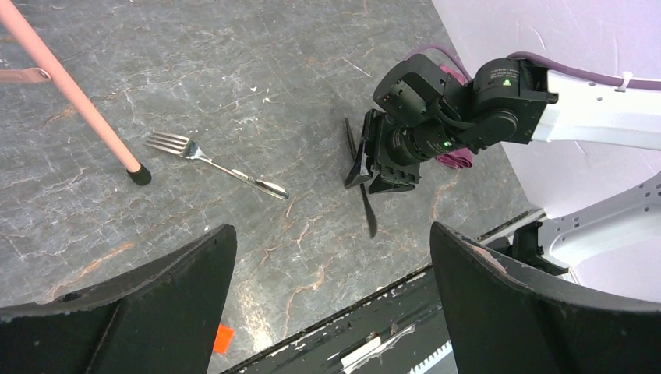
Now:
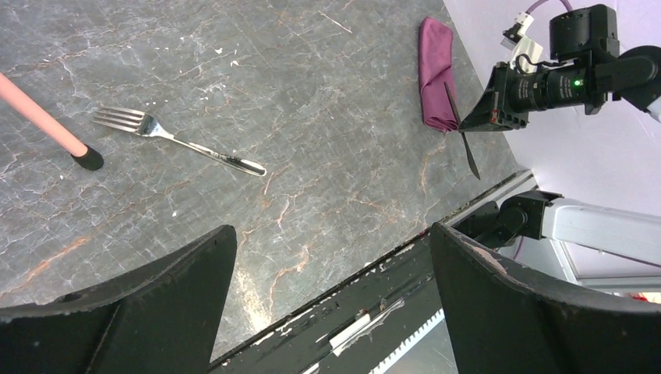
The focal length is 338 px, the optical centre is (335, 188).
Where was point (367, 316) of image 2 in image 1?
[378, 339]
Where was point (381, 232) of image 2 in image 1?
[393, 259]
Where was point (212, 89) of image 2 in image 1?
[246, 121]
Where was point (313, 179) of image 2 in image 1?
[331, 205]
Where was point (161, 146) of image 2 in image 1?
[200, 167]
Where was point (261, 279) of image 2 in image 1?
[279, 294]
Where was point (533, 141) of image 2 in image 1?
[542, 178]
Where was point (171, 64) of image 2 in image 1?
[213, 99]
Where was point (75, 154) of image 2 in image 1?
[130, 170]
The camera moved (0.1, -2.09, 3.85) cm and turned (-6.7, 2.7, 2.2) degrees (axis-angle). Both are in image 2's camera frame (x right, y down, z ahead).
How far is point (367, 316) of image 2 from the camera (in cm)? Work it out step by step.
Same point in image 1: (378, 339)
Lens distortion: small
Without the rotation = (378, 339) rotated by (6.7, -2.7, -2.2) degrees = (365, 292)
Disparity in y = 292 − 316 = -24 px
Pixels from centre = 292 − 188 = 104 px
Depth = (focal length × move down − pixels from centre × move ahead) / disparity = (338 × (-2.09) − 104 × 3.85) / (-24) = (-706.42 − 400.4) / (-24) = -1106.82 / (-24) = 46.1 cm
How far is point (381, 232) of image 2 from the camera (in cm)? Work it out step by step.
Same point in image 1: (393, 259)
Lens distortion: small
Without the rotation = (393, 259) rotated by (6.7, -2.7, -2.2) degrees = (378, 216)
Disparity in y = 216 − 232 = -16 px
Pixels from centre = 216 − 188 = 28 px
Depth = (focal length × move down − pixels from centre × move ahead) / disparity = (338 × (-2.09) − 28 × 3.85) / (-16) = (-706.42 − 107.8) / (-16) = -814.22 / (-16) = 50.9 cm
